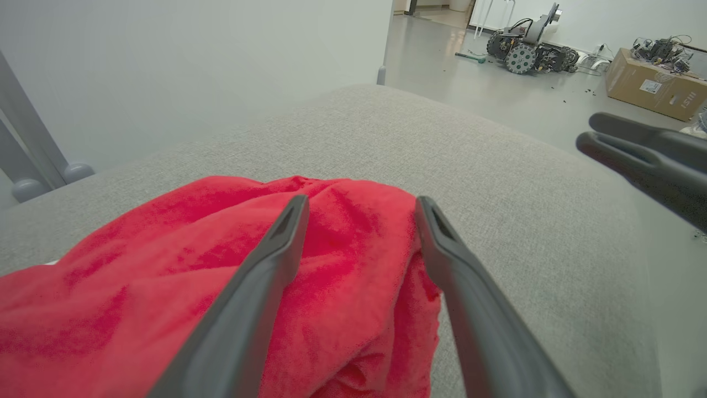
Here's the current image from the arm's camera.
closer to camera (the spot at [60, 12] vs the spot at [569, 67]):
the spot at [60, 12]
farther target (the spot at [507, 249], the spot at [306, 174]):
the spot at [306, 174]
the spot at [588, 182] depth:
318 mm
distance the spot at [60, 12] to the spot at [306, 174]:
442 mm
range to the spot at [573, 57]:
2817 mm
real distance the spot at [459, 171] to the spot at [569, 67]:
3527 mm
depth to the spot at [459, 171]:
299 mm
